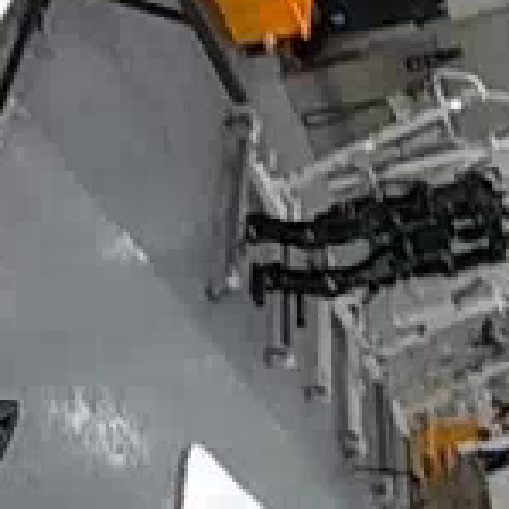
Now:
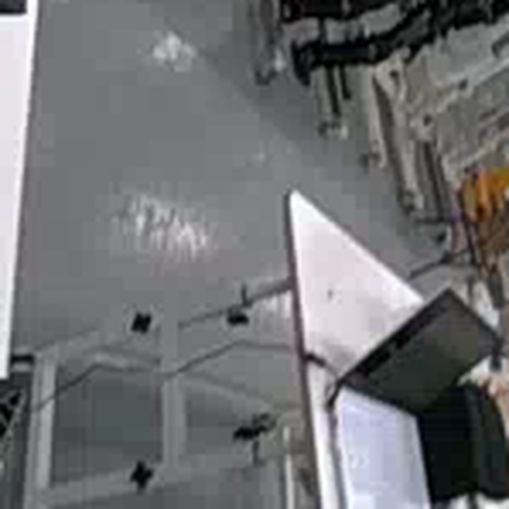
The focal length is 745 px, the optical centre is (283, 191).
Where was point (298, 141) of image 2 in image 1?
[239, 366]
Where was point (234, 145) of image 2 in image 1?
[169, 361]
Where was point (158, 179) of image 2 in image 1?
[75, 389]
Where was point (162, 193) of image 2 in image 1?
[76, 405]
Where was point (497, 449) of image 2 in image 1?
out of view
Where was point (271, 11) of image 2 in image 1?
[235, 230]
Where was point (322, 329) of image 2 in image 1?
out of view
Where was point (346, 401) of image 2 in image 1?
out of view
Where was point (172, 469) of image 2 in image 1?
out of view
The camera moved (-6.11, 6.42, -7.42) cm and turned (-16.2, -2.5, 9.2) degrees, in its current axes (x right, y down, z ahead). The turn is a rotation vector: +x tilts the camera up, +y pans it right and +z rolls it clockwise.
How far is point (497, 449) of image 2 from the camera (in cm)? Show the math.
Match in image 1: out of view, so can't triangulate
Estimated depth ≈ 132.9 cm
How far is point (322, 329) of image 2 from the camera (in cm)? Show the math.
Match in image 1: out of view, so can't triangulate
Estimated depth ≈ 114.7 cm
